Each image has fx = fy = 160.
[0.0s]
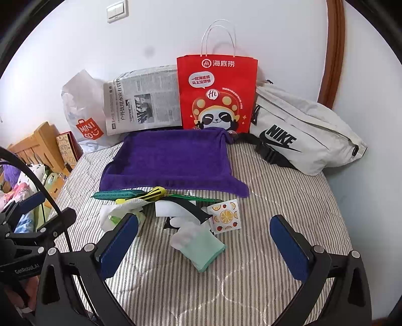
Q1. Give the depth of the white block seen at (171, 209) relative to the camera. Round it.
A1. 28 cm.

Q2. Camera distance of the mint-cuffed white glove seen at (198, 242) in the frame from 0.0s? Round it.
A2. 25 cm.

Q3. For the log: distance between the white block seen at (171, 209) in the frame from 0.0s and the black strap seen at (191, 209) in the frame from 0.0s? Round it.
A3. 4 cm.

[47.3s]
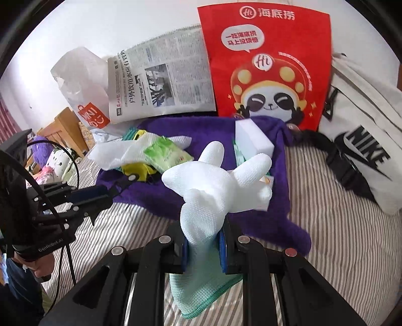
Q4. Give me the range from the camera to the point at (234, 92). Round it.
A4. 27 cm.

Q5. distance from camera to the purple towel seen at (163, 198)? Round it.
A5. 23 cm.

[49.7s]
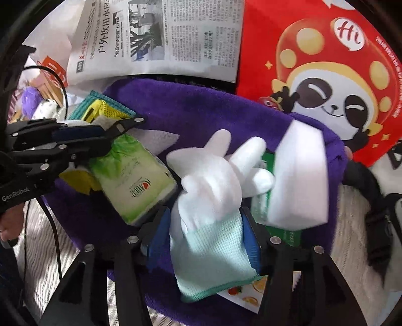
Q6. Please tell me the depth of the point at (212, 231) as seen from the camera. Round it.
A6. 9 cm.

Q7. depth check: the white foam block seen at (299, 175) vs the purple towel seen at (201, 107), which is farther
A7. The purple towel.

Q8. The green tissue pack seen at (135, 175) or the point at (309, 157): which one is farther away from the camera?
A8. The green tissue pack seen at (135, 175).

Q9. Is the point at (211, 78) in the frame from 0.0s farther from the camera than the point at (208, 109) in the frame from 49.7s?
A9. Yes.

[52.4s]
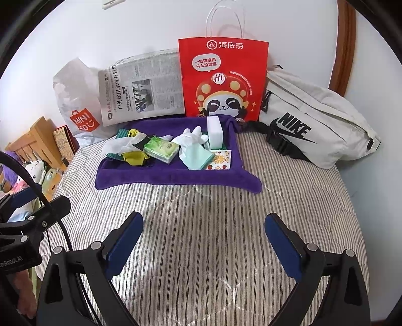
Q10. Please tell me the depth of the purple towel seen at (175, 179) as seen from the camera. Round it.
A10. 33 cm.

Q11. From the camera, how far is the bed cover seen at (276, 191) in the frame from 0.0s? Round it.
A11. 37 cm.

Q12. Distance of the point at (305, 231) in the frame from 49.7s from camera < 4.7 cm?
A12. No.

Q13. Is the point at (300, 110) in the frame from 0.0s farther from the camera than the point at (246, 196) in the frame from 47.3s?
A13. Yes.

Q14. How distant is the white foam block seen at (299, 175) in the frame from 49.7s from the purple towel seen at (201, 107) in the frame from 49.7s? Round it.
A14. 14 cm.

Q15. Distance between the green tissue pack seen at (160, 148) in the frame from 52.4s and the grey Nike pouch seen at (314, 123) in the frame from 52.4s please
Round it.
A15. 39 cm.

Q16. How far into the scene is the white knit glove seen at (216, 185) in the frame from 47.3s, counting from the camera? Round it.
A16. 10 cm.

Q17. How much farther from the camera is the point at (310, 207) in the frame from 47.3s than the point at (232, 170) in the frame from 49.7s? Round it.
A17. 9 cm.

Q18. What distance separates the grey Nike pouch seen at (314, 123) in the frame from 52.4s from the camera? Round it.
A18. 30 cm.

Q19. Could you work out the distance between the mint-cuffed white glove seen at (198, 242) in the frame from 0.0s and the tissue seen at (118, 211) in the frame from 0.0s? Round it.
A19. 16 cm.

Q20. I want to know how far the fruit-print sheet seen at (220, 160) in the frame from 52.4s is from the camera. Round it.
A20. 35 cm.

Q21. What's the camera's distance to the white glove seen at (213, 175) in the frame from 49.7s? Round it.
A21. 10 cm.

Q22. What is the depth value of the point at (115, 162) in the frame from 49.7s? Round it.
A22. 12 cm.

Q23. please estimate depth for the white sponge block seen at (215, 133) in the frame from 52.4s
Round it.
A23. 36 cm.

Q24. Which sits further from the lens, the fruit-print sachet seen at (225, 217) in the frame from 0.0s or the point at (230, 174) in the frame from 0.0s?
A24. The point at (230, 174) in the frame from 0.0s.

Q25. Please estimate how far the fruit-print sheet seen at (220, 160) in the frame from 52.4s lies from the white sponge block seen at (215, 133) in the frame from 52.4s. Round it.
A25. 7 cm.

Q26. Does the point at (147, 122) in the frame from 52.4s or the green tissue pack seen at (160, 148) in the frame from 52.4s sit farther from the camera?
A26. The point at (147, 122) in the frame from 52.4s.

